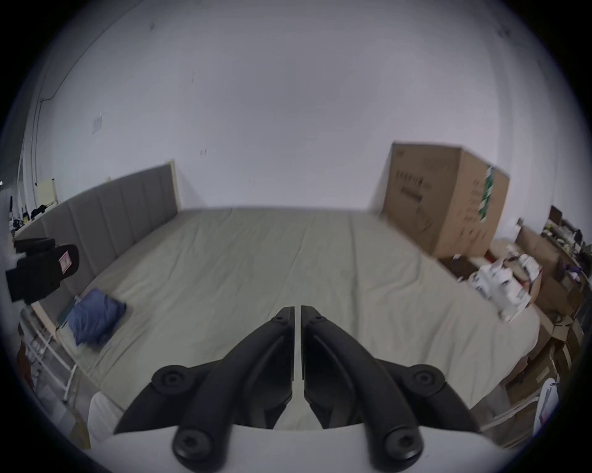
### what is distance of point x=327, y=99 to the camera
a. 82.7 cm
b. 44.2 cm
a

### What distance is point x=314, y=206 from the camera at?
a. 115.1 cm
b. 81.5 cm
a

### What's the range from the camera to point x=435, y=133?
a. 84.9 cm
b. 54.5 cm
a

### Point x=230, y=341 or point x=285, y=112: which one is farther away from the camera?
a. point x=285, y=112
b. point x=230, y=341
a

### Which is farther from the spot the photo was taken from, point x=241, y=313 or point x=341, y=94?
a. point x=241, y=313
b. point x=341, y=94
b

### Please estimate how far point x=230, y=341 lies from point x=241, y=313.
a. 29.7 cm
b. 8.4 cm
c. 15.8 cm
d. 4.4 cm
b

